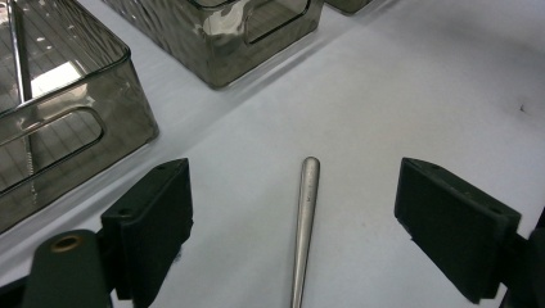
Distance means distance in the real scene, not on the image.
distance the spot at pixel x=172, y=196 to the spot at pixel x=332, y=241 ... 5.1 inches
more distant of the spot at pixel x=521, y=247 / the spot at pixel x=543, y=208 ... The spot at pixel x=543, y=208
range to the spot at pixel x=332, y=241 ... 7.2 inches
the spot at pixel x=395, y=89 depth ... 10.4 inches
distance between the spot at pixel x=305, y=204 and the spot at pixel x=521, y=247 ... 5.4 inches
the spot at pixel x=172, y=196 depth value ... 3.2 inches
estimated depth of the spot at pixel x=243, y=291 ... 6.4 inches
the spot at pixel x=305, y=204 depth value ... 7.6 inches
